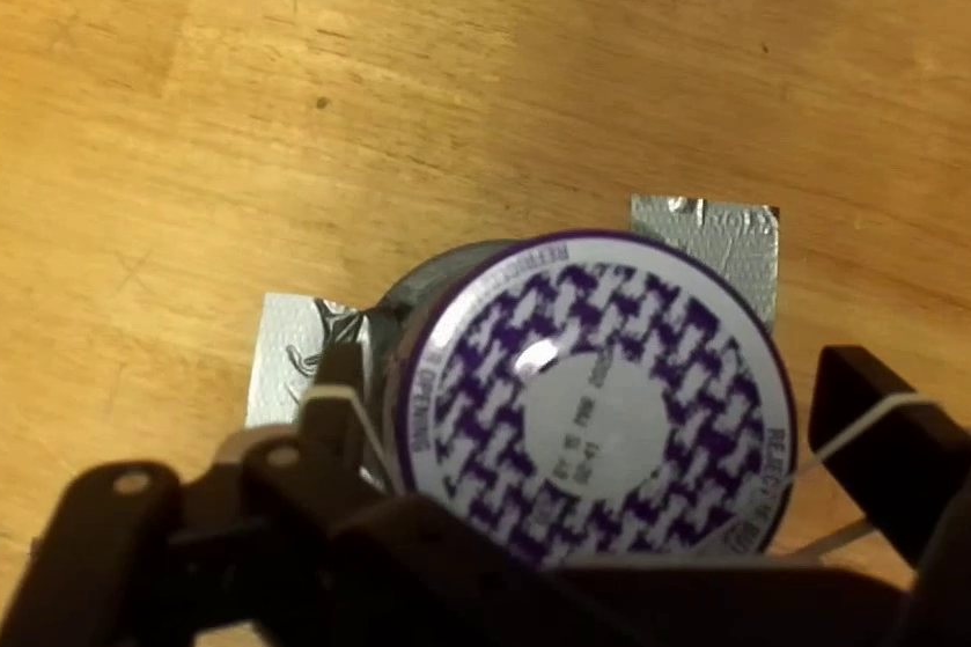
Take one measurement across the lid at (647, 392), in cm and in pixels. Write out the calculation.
Physical size: about 6.6 cm
Endpoints: (396, 408), (788, 384)
Size in pixels = sqrt((788 - 396)^2 + (408 - 384)^2) = 393 px
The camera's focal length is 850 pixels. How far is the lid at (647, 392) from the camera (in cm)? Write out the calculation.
Depth = focal length * physical size / size in pixels = 850 * 6.6 / 393 = 14.3 cm
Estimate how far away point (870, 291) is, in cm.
27.5
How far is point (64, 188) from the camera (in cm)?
27.8
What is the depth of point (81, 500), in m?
0.10
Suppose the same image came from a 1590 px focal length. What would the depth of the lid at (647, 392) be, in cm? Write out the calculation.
Depth = focal length * physical size / size in pixels = 1590 * 6.6 / 393 = 26.7 cm
